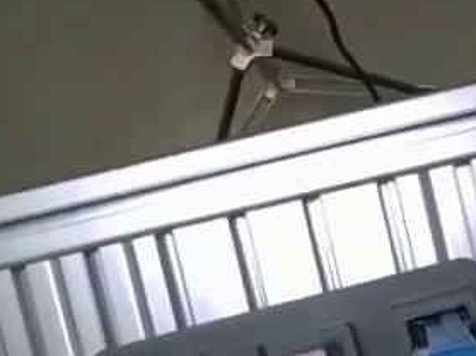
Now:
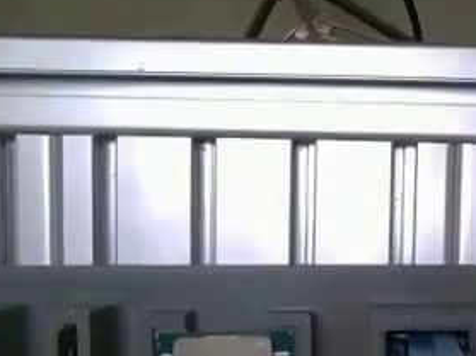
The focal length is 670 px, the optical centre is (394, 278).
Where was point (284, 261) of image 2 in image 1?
[318, 290]
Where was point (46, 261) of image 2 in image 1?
[142, 336]
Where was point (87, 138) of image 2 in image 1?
[150, 237]
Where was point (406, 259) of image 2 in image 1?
[409, 265]
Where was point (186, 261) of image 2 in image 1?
[246, 309]
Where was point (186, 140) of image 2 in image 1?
[223, 219]
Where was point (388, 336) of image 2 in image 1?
[409, 325]
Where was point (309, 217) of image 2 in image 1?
[328, 253]
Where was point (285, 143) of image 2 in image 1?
[297, 203]
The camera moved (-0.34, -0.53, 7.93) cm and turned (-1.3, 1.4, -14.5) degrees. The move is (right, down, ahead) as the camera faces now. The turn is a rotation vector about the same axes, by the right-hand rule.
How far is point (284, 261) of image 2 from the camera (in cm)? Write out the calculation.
Match in image 1: (318, 290)
Lens distortion: small
Corrected for the turn = (318, 290) rotated by (1.3, -1.4, 14.5) degrees = (303, 253)
Parallax in x = 303 - 284 = 19 px
Pixels from centre = 303 - 394 = -91 px
Depth = (focal length · move right - pixels from centre · move ahead) / parallax = (670 · (-0.34) - (-91) · 7.93) / 19 = (-227.8 - (-721.63)) / 19 = 493.83 / 19 = 26.0 cm
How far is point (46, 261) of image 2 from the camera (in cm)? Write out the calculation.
Match in image 1: (142, 336)
Lens distortion: small
Corrected for the turn = (142, 336) rotated by (1.3, -1.4, 14.5) degrees = (119, 254)
Parallax in x = 119 - 46 = 73 px
Pixels from centre = 119 - 394 = -275 px
Depth = (focal length · move right - pixels from centre · move ahead) / parallax = (670 · (-0.34) - (-275) · 7.93) / 73 = (-227.8 - (-2180.75)) / 73 = 1952.95 / 73 = 26.8 cm
